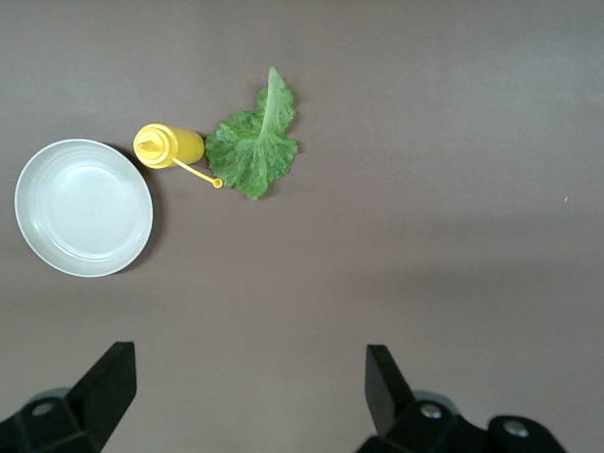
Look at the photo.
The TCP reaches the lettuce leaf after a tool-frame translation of 3cm left, 10cm up and 39cm forward.
